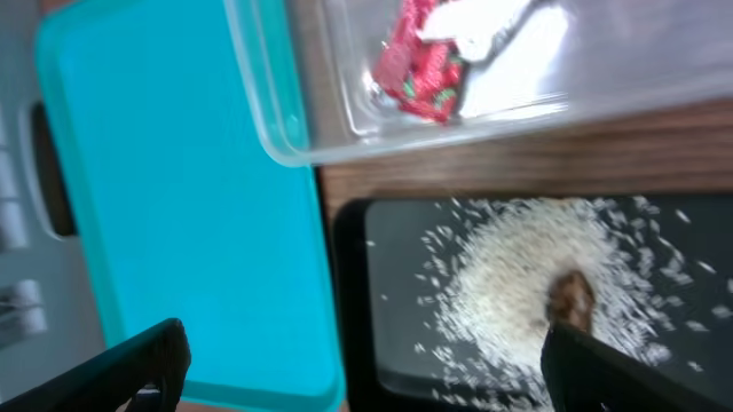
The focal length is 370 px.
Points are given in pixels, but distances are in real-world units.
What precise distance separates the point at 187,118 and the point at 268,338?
222mm

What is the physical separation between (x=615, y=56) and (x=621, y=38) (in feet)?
0.033

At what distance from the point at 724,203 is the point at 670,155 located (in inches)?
1.51

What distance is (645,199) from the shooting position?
22.4 centimetres

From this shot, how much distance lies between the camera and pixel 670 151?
0.218m

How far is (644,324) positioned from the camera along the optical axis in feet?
0.776

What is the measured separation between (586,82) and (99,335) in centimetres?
56.4

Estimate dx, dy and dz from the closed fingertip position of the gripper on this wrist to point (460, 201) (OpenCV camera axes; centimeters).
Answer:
(7.0, -3.7, 17.1)

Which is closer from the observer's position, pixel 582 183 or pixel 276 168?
pixel 582 183

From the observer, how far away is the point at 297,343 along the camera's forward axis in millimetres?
344

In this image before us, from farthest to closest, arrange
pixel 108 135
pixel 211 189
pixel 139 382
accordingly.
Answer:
1. pixel 108 135
2. pixel 211 189
3. pixel 139 382

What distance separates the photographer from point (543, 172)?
0.245 metres

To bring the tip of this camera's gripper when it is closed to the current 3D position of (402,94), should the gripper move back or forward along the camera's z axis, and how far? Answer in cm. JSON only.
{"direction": "forward", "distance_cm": 13.6}

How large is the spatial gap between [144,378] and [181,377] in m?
0.018

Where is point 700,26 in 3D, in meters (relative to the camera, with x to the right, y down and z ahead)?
(0.183, -0.096, 0.200)

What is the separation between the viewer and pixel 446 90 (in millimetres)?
225

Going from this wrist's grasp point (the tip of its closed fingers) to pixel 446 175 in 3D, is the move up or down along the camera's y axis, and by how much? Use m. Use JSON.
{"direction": "up", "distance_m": 0.056}

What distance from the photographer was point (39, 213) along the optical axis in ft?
1.290

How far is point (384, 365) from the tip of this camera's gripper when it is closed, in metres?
0.242

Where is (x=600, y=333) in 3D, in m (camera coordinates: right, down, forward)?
(0.159, 0.086, 0.247)

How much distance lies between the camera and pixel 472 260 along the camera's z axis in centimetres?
26.9

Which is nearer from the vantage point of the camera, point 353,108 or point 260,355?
point 353,108

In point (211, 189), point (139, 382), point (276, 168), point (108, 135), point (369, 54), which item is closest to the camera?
point (139, 382)

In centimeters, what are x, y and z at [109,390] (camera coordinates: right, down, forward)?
(-4.6, 3.4, 6.7)

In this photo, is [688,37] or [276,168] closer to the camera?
[688,37]

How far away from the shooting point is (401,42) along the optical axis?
23.4 cm

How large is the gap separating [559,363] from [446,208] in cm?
18.7
